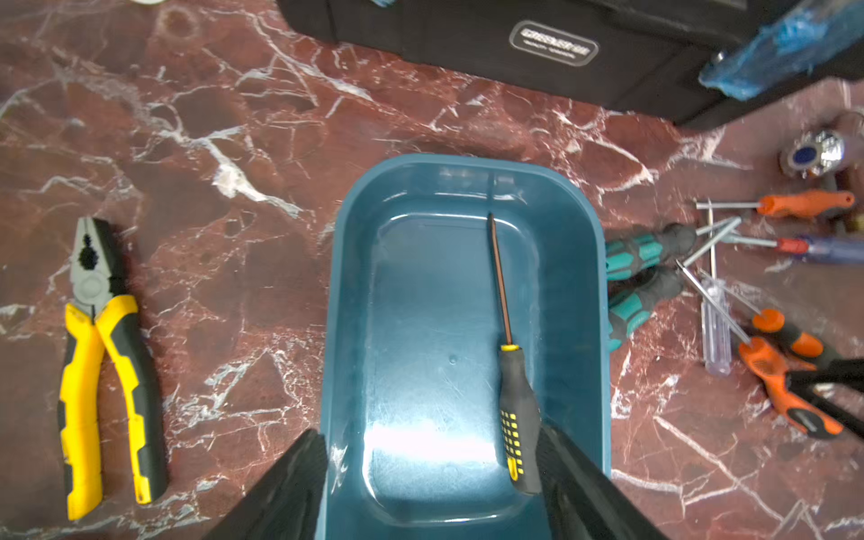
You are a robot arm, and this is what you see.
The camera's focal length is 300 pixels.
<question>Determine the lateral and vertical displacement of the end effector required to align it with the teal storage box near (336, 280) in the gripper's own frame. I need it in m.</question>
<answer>The in-plane displacement between the gripper axis and the teal storage box amounts to 0.052 meters to the left and 0.008 meters up.</answer>
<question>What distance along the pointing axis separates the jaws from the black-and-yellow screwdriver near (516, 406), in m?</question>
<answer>The fingertips would draw level with the black-and-yellow screwdriver after a forward move of 0.087 meters.</answer>
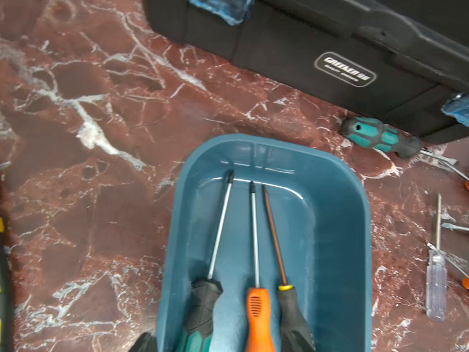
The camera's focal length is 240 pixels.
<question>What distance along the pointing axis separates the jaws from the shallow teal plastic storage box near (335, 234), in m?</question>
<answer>The fingertips would draw level with the shallow teal plastic storage box near (335, 234) after a forward move of 0.132 meters.</answer>
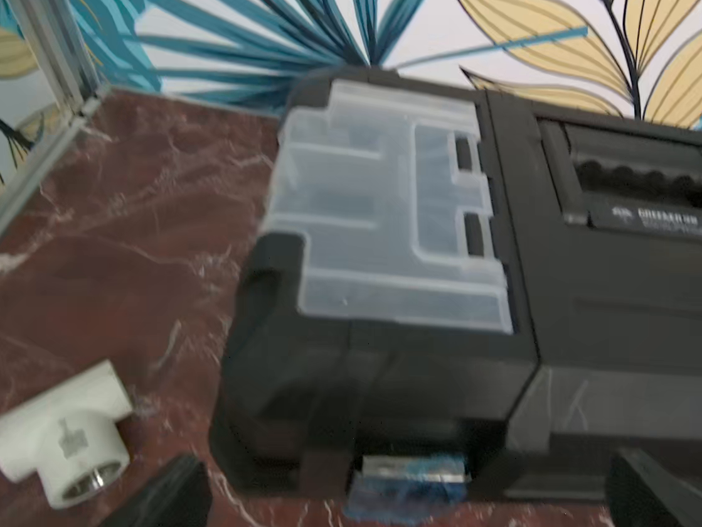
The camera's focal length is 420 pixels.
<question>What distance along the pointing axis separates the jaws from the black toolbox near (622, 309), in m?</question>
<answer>The fingertips would draw level with the black toolbox near (622, 309) after a forward move of 0.079 meters.</answer>
